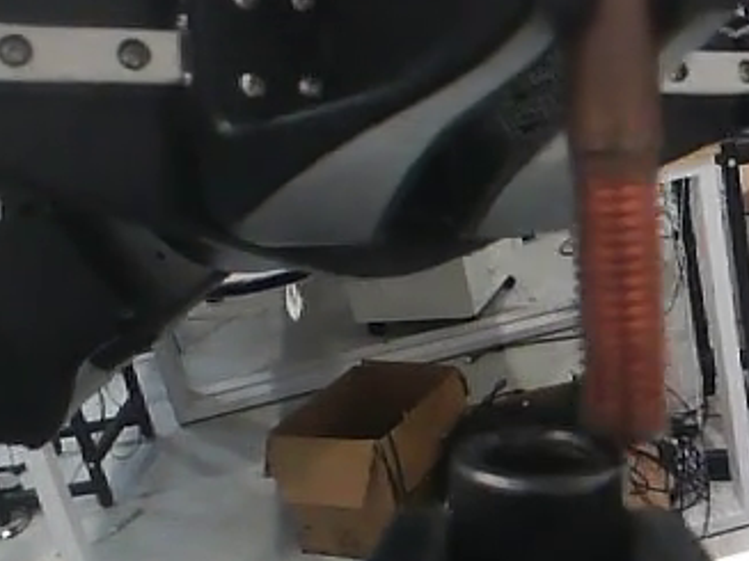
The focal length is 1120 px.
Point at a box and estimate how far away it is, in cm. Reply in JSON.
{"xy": [360, 449], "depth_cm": 210.7}
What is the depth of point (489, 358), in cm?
298.3
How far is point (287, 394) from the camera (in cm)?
301.4
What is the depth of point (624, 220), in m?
0.110
